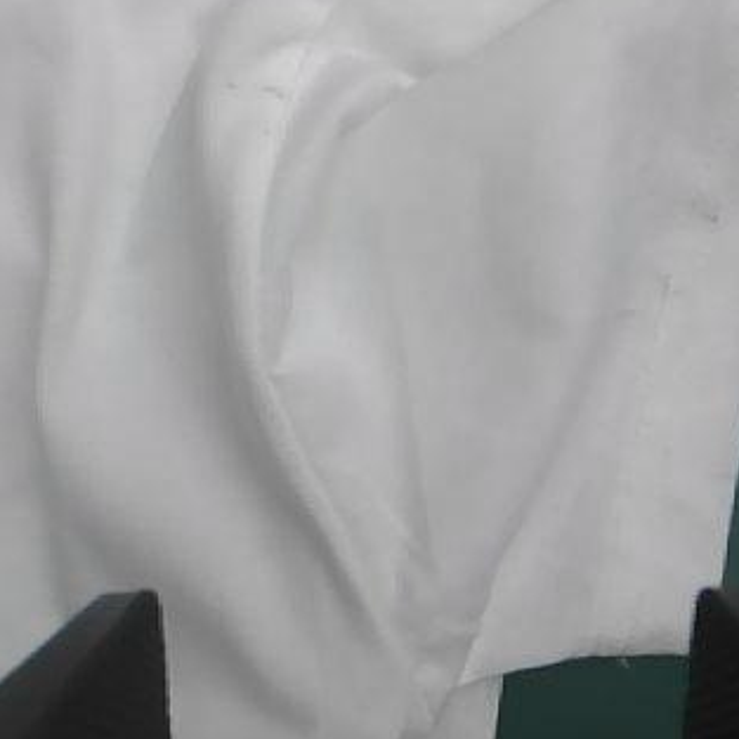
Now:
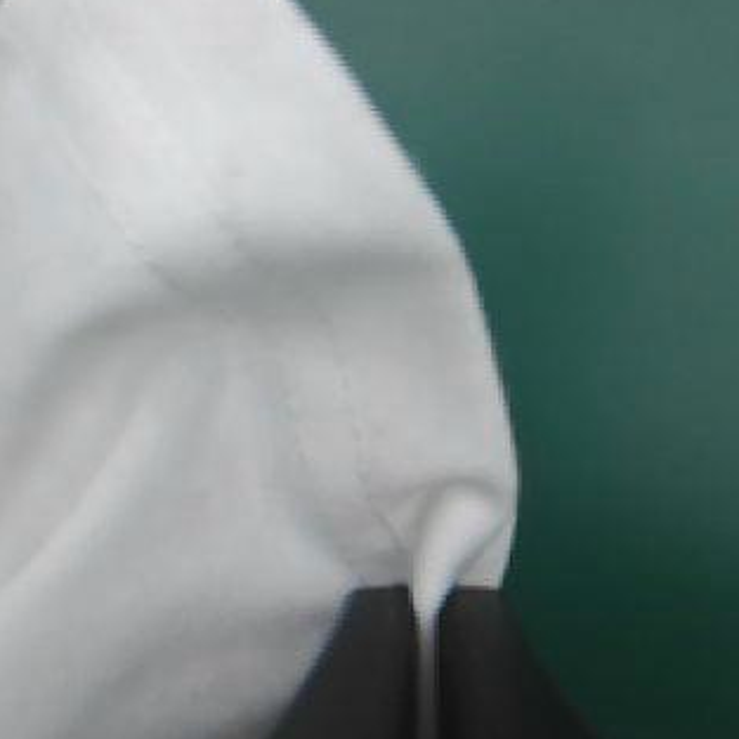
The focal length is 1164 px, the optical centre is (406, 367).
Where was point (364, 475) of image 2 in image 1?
out of view
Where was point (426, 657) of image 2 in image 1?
on the gripper
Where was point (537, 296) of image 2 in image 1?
out of view
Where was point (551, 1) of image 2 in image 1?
out of view
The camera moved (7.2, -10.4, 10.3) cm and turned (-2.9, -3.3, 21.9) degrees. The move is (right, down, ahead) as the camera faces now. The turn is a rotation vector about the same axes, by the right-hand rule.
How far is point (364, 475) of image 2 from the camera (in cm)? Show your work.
In image 1: out of view, so can't triangulate
Depth ≈ 12.1 cm
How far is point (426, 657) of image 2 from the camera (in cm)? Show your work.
In image 1: it moves with the camera, so can't triangulate
Depth ≈ 10.9 cm
